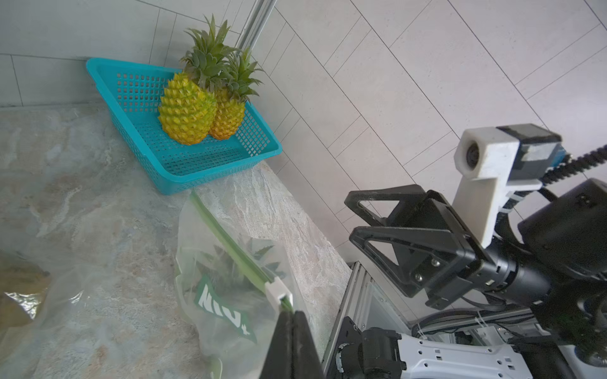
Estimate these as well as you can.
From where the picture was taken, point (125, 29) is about 38.7 cm away.
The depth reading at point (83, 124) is 39.5 cm.
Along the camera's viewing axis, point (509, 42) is 41.8 cm out.
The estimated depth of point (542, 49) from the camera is 40.5 cm.
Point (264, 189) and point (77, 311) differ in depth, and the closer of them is point (77, 311).
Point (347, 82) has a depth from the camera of 55.6 cm.
